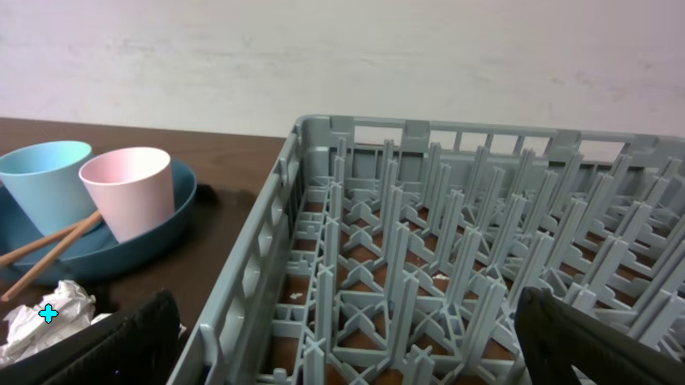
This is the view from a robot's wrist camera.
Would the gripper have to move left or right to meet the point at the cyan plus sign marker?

left

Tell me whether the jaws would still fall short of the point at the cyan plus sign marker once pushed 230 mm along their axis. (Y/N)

N

